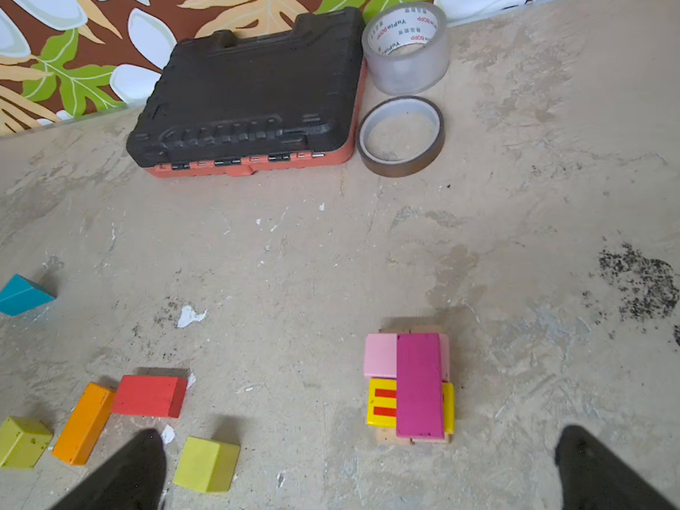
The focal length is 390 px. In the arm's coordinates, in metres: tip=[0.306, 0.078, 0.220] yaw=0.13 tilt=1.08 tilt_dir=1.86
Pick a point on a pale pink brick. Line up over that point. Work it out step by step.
Pale pink brick: at (380, 356)
Going straight down, the gripper lands at: (443, 488)
Gap right in the picture ≈ -0.032 m
Gap up in the picture ≈ 0.076 m
Picture right, in the arm's axes = (cos(yaw), sin(yaw)) = (cos(0.13), sin(0.13)) = (0.992, 0.130)
Picture up, in the arm's axes = (-sin(yaw), cos(yaw)) = (-0.130, 0.992)
Move = gap right × picture right + gap up × picture up = -0.032 × (0.992, 0.130) + 0.076 × (-0.130, 0.992) = (-0.042, 0.071) m
New position = tip + move = (0.306, 0.078) + (-0.042, 0.071) = (0.264, 0.149) m
Length of the move = √((-0.042)² + 0.071²) = 0.082 m
Lined up before the move (within 0.02 m)? 0.082 ≥ 0.02, so no
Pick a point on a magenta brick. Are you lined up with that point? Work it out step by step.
Magenta brick: at (420, 385)
Going straight down, the gripper lands at: (443, 488)
Gap right in the picture ≈ -0.003 m
Gap up in the picture ≈ 0.052 m
Picture right, in the arm's axes = (cos(yaw), sin(yaw)) = (cos(0.13), sin(0.13)) = (0.992, 0.130)
Picture up, in the arm's axes = (-sin(yaw), cos(yaw)) = (-0.130, 0.992)
Move = gap right × picture right + gap up × picture up = -0.003 × (0.992, 0.130) + 0.052 × (-0.130, 0.992) = (-0.010, 0.051) m
New position = tip + move = (0.306, 0.078) + (-0.010, 0.051) = (0.296, 0.129) m
Length of the move = √((-0.010)² + 0.051²) = 0.052 m
Lined up (within 0.02 m)? 0.052 ≥ 0.02, so no
